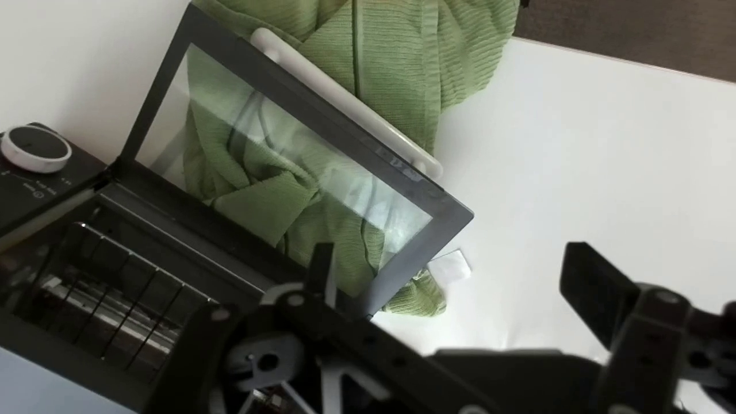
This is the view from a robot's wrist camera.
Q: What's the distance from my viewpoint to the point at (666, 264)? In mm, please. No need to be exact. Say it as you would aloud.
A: Four hundred fifty-nine millimetres
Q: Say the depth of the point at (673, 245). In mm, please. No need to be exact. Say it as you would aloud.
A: Four hundred fifty-two millimetres
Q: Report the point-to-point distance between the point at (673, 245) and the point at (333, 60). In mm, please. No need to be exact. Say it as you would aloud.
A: Four hundred two millimetres
